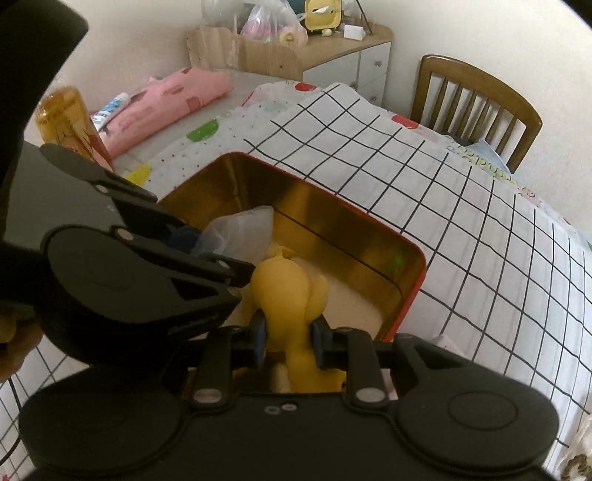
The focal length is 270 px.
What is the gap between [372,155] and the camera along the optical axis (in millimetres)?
307

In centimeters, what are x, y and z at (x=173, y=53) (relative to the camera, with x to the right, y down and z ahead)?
(-29.4, -50.4, 51.6)

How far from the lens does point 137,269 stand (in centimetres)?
8.1

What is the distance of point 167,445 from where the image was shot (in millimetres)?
39

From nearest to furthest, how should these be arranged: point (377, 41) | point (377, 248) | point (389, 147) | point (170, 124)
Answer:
point (377, 248), point (389, 147), point (170, 124), point (377, 41)

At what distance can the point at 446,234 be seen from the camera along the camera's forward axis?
0.244m

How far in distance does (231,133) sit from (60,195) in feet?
0.985

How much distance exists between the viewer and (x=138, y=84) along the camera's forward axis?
0.498 m

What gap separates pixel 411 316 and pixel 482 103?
2.907ft

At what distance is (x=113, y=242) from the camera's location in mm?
82

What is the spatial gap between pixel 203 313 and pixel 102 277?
1.49 inches

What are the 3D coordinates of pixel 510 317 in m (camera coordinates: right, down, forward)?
(0.206, 0.061, 0.191)

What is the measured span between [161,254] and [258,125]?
0.306m

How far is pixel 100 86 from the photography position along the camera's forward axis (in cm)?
42.1

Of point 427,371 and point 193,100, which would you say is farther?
point 193,100

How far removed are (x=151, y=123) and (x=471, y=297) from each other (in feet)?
1.537

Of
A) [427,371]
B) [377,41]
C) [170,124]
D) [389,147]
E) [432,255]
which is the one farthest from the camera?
[377,41]

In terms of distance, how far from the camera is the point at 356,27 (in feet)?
1.907

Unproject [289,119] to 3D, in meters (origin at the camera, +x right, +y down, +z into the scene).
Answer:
(-0.001, -0.172, 0.329)

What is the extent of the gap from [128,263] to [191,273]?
35mm

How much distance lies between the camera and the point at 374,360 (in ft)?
0.245

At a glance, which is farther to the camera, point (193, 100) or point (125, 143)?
point (193, 100)
